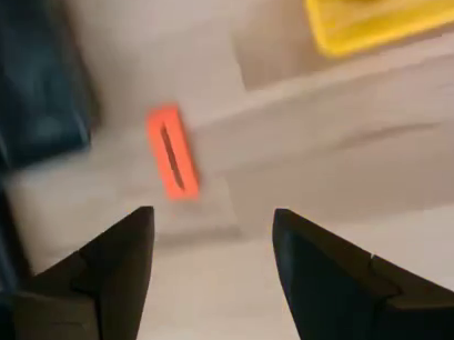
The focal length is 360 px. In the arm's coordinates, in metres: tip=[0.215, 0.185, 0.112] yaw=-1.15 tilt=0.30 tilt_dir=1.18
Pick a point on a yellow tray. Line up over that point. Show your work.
Yellow tray: pixel (397, 12)
Spot straight below the gripper: (236, 165)
Gap right in the picture ≈ 0.088 m
Gap up in the picture ≈ 0.088 m
Picture right, in the arm's axes = (cos(yaw), sin(yaw)) = (cos(-1.15), sin(-1.15)) = (0.408, -0.913)
Picture up, in the arm's axes = (-sin(yaw), cos(yaw)) = (0.913, 0.408)
Move = gap right * picture right + gap up * picture up = 0.088 * (0.408, -0.913) + 0.088 * (0.913, 0.408) = (0.116, -0.044) m
Target = tip + move = (0.215, 0.185) + (0.116, -0.044) = (0.331, 0.141) m
Distance to move = sqrt(0.116^2 + (-0.044)^2) = 0.124 m
Already lined up (within 0.02 m)? 0.124 >= 0.02, so no
